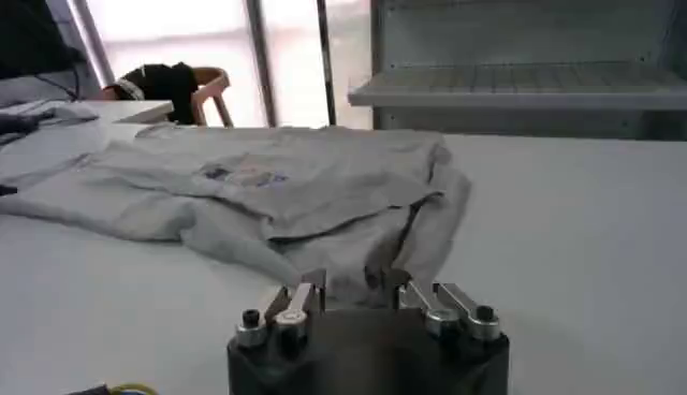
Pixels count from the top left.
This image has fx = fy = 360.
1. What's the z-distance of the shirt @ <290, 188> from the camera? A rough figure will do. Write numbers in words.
fifteen inches
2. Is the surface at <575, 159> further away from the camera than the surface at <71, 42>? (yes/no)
no
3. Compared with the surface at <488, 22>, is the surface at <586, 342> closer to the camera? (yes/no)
yes
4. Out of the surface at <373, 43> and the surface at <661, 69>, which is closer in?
the surface at <661, 69>
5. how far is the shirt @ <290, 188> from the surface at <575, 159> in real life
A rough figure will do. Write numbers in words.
thirteen inches
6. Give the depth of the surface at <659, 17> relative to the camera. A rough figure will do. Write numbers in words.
forty-one inches
